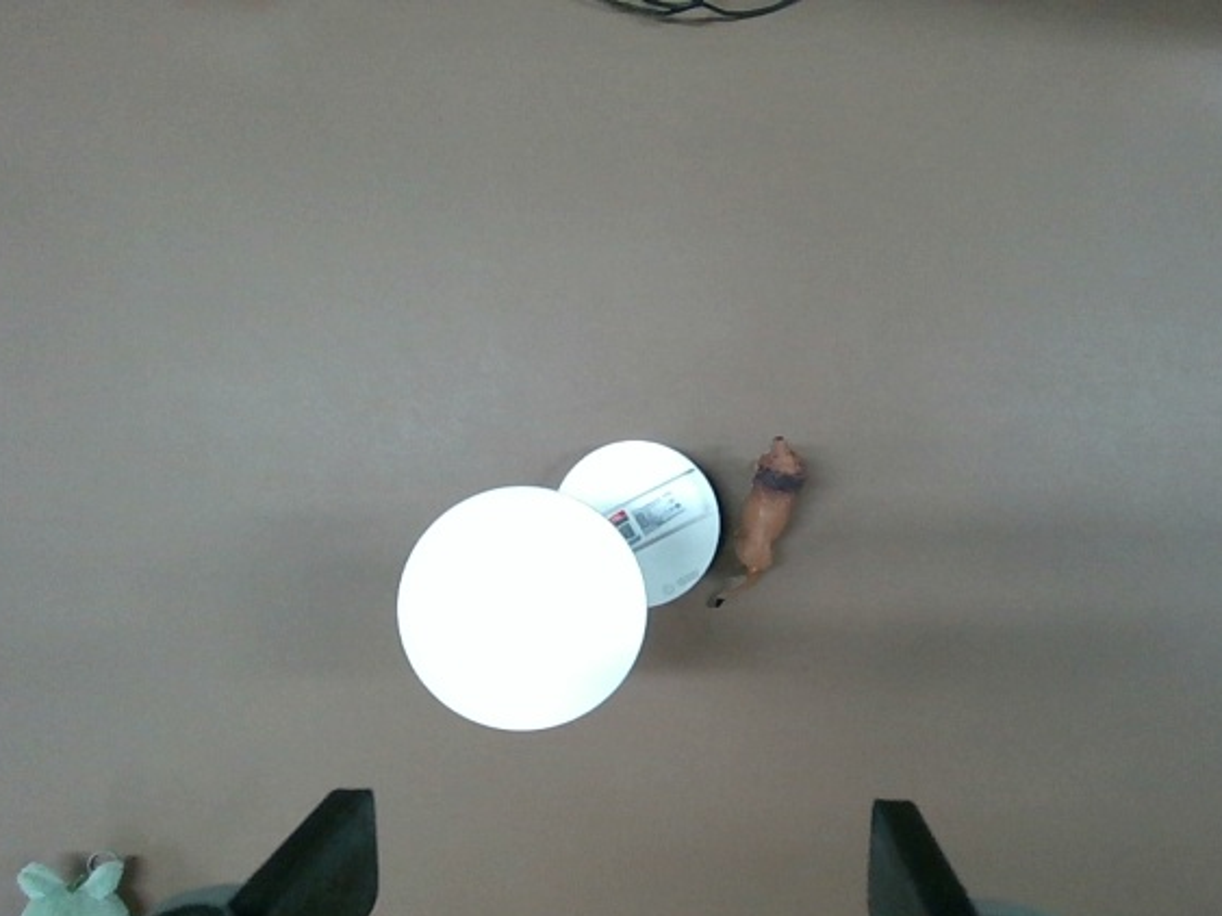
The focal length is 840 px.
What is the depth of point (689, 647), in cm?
62.8
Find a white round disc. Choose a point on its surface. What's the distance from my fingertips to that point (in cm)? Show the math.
Where the fingertips would meet: at (624, 848), depth ≈ 16.4 cm
White round disc: at (524, 598), depth ≈ 40.0 cm
Forward = object depth − fingertip depth = 40.0 − 16.4 = 23.6 cm
Right of the fingertips ≈ -6.2 cm
Down from the fingertips ≈ -3.0 cm
Straight-line distance = √(forward² + right² + down²) = √(23.6² + (-6.2)² + (-3.0)²) = 24.6 cm
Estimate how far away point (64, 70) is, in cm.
59.2
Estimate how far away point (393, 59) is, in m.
0.596
